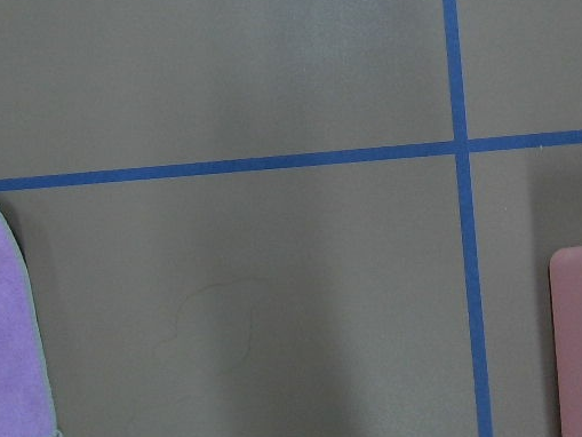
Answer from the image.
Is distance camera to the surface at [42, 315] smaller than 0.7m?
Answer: Yes.
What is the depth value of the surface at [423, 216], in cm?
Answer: About 40.1cm from the camera.
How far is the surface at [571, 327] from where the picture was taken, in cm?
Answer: It's about 34.1cm away.
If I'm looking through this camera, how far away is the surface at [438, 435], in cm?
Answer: Close to 39.6cm.
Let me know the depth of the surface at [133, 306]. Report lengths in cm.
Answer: Depth: 43.0cm.
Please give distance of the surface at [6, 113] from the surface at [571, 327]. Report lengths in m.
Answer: I'd say 0.465m.
